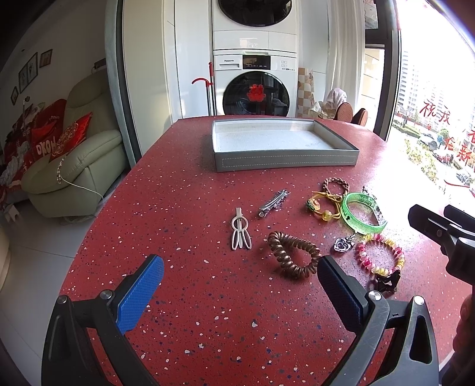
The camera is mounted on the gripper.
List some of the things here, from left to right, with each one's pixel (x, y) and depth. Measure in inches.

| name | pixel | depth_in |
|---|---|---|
| silver hair clip | [240, 236] | 7.8 |
| gray rectangular tray | [246, 143] | 15.3 |
| white washing machine | [248, 83] | 42.9 |
| brown braided bracelet | [276, 240] | 6.7 |
| silver hair clip | [281, 195] | 9.6 |
| silver heart charm | [341, 245] | 7.0 |
| brown braided bracelet | [343, 184] | 10.7 |
| green bracelet | [358, 226] | 7.7 |
| pink yellow beaded bracelet | [360, 249] | 6.7 |

